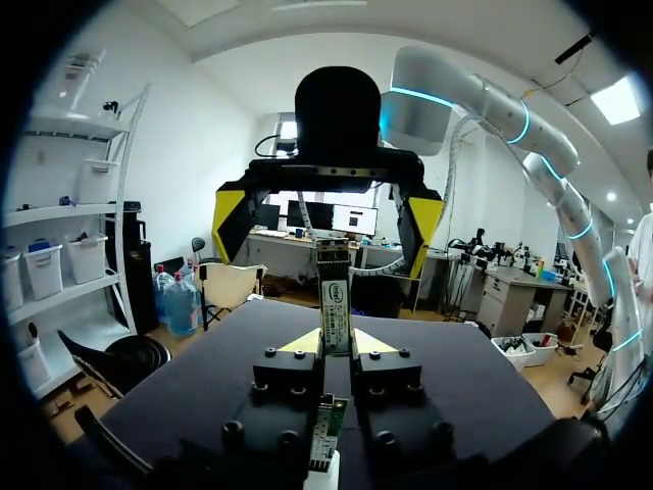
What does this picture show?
A gripper holds a slim rectangular metal part above a dark table in a lab, with a robot arm, shelves and desks with monitors in the background.
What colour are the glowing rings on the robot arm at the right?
They are light blue.
Is the point at <464, 229> further away from the camera than the point at <196, 105>? Return a boolean.
True
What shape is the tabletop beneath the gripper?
It looks rectangular.
